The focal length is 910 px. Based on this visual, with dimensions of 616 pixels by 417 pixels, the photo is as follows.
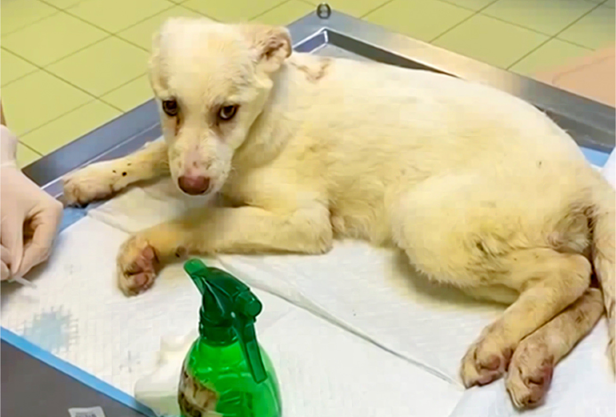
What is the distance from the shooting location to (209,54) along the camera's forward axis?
1.09 meters

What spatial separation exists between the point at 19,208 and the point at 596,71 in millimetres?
1444

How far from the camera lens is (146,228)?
124cm

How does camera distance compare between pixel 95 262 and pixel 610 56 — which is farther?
pixel 610 56

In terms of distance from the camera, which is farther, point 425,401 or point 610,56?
point 610,56

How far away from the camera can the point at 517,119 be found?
3.82 ft

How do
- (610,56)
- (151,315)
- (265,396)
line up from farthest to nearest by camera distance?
(610,56) → (151,315) → (265,396)

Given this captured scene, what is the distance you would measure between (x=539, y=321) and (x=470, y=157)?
228 millimetres

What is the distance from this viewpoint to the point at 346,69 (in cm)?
124

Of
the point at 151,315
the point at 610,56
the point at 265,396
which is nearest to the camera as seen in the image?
the point at 265,396

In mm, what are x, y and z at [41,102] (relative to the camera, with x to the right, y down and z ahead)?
(-622, -247, 2125)

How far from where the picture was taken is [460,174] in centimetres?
113

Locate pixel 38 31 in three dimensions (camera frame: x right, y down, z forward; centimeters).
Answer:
(-73, -48, 245)

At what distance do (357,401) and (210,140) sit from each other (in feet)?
1.17

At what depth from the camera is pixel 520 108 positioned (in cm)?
119

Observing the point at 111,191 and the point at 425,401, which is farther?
the point at 111,191

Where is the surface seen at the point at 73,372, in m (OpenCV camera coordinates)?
(-0.25, 0.17, 0.97)

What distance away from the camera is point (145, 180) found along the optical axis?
1.33 meters

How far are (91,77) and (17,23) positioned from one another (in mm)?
421

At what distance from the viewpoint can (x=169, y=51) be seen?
1097 millimetres

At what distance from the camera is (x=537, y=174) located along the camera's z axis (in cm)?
111

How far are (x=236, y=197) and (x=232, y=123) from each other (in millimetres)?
139

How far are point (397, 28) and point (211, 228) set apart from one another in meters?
1.39
